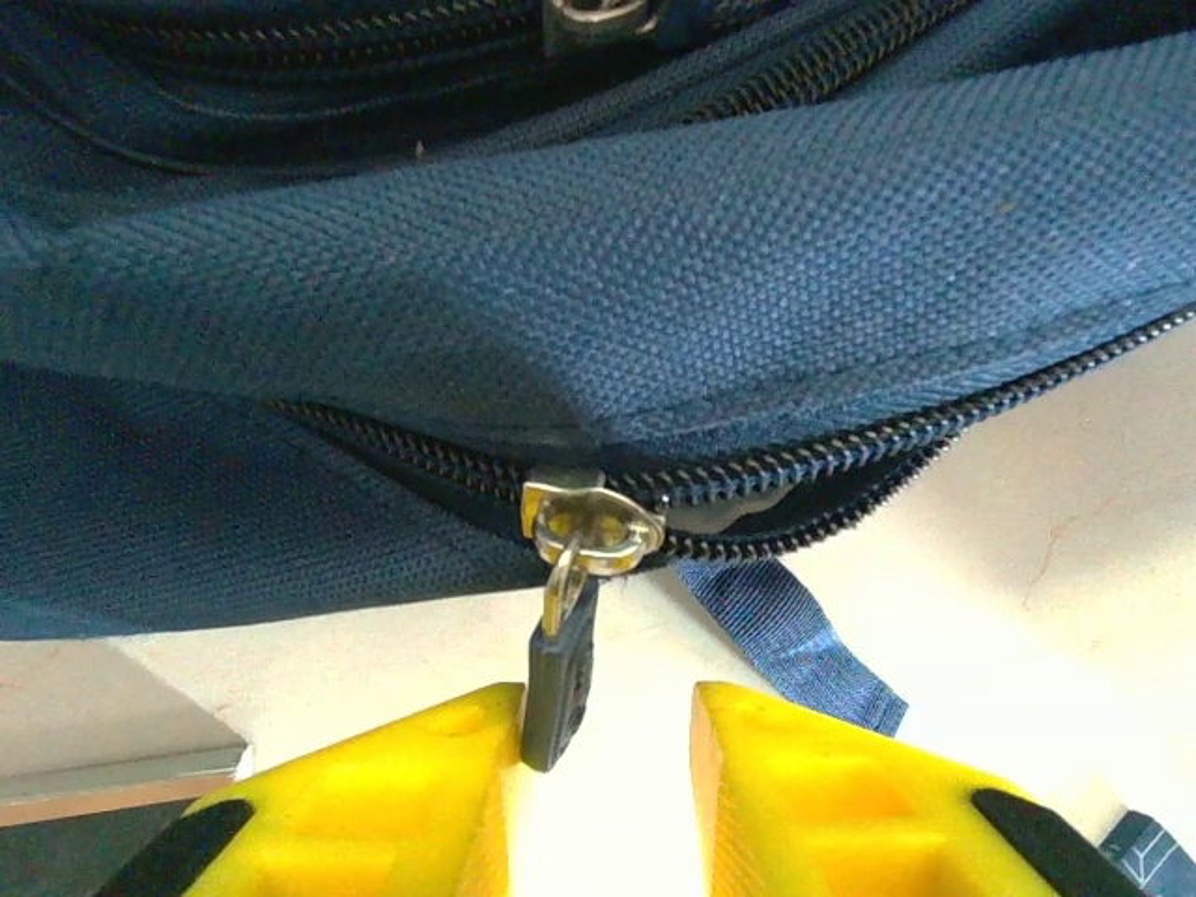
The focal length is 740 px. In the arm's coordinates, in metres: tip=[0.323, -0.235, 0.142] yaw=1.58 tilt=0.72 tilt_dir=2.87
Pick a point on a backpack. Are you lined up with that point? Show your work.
Backpack: pixel (598, 281)
Where the gripper would land if lowered vertically: (514, 656)
Offset right in the picture ≈ -0.008 m, ignoring height (the point only appears right of the landing spot because of the viewpoint)
Offset up in the picture ≈ 0.046 m
Picture right, in the arm's axes = (cos(yaw), sin(yaw)) = (cos(1.58), sin(1.58)) = (-0.009, 1.000)
Picture up, in the arm's axes = (-sin(yaw), cos(yaw)) = (-1.000, -0.009)
Move = offset right · picture right + offset up · picture up = -0.008 · (-0.009, 1.000) + 0.046 · (-1.000, -0.009) = (-0.046, -0.008) m
Target = tip + move = (0.323, -0.235) + (-0.046, -0.008) = (0.277, -0.243) m
Distance to move = √((-0.046)² + (-0.008)²) = 0.047 m
Lined up (within 0.02 m)? 0.047 ≥ 0.02, so no
